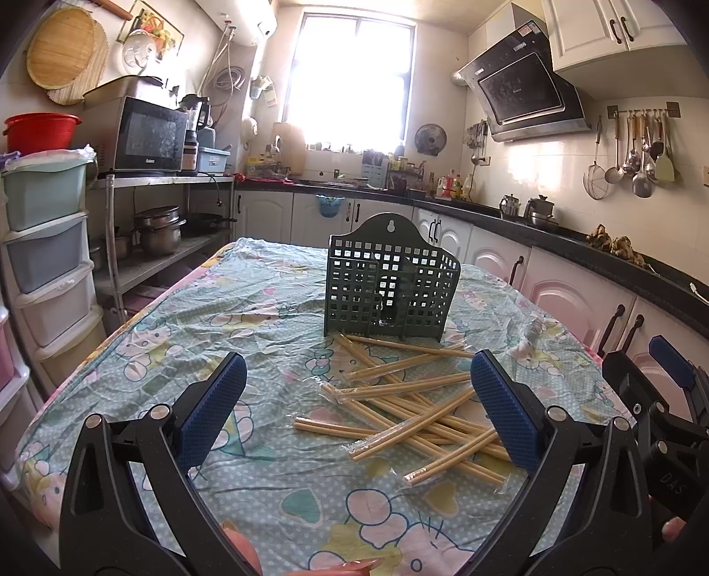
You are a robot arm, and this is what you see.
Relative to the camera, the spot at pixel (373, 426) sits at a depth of 21.9 centimetres.
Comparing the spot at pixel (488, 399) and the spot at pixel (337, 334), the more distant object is the spot at pixel (337, 334).
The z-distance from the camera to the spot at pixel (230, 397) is 8.8 centimetres.
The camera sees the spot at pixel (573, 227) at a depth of 98.6 centimetres.
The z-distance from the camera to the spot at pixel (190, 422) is 6.0 centimetres.
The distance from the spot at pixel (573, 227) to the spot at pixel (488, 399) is 138.6 centimetres.
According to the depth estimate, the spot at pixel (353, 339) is 35.4 centimetres from the camera.
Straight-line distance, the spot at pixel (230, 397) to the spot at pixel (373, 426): 16.9 centimetres.
